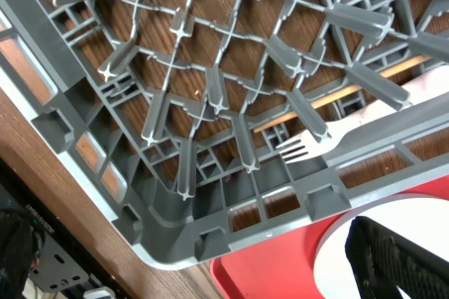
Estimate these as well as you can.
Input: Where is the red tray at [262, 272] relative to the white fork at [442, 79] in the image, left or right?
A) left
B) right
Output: A)
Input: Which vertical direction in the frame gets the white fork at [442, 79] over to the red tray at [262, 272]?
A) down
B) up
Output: A)
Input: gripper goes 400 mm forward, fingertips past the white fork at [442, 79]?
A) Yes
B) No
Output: A)
